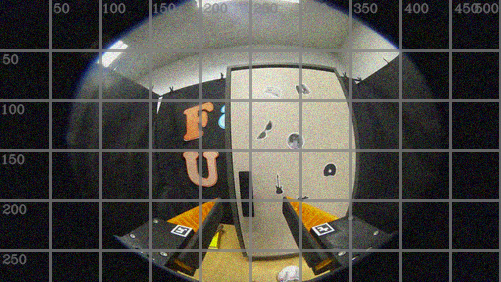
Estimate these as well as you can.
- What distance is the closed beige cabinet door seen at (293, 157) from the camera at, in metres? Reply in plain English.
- Somewhere near 0.296 m.
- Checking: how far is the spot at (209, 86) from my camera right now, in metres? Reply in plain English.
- Depth: 0.901 m.
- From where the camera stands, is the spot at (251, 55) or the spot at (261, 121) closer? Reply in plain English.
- The spot at (261, 121), I think.
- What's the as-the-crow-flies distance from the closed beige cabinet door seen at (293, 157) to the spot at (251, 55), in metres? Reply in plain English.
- 1.345 m or so.
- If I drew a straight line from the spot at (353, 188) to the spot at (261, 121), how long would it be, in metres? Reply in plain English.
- Around 0.346 m, point to point.
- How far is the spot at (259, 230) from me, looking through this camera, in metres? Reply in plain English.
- Somewhere near 0.307 m.
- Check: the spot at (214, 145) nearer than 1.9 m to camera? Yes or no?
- Yes
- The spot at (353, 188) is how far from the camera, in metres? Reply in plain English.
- 0.268 m or so.
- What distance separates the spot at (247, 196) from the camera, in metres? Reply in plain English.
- Its depth is about 0.307 m.
